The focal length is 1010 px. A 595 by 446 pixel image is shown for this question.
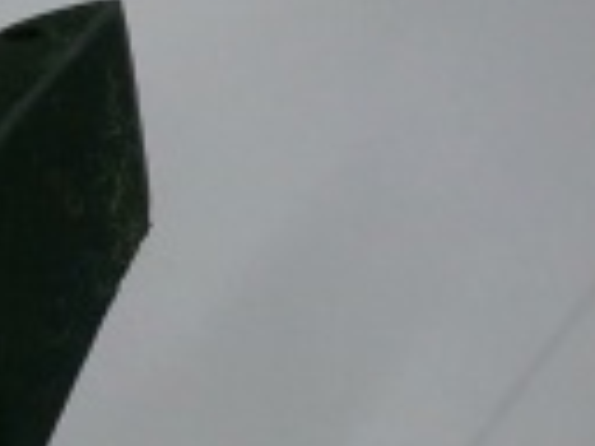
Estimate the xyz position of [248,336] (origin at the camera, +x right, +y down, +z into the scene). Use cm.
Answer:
(-1.2, 3.0, 28.0)

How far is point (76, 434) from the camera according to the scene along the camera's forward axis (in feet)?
0.875

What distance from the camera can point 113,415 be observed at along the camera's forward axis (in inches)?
10.59

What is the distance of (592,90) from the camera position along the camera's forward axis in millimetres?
330

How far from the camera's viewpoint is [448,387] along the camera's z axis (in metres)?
0.269

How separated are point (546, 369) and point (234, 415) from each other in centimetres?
8.3

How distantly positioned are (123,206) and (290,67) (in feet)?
0.792

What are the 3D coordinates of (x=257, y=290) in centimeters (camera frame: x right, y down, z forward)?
(-1.0, 1.8, 28.9)

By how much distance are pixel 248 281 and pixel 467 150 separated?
0.081 m

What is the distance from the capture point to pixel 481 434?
0.261 metres

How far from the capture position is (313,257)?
29.4cm

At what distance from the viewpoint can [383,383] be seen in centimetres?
27.0

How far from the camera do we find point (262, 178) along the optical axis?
31.1cm

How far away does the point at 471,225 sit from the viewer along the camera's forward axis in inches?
11.78

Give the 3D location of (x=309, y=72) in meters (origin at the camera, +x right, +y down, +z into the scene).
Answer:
(0.005, -0.050, 0.336)

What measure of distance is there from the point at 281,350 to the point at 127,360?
4.0cm

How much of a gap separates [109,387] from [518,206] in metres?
0.127

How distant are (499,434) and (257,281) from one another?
0.079 m
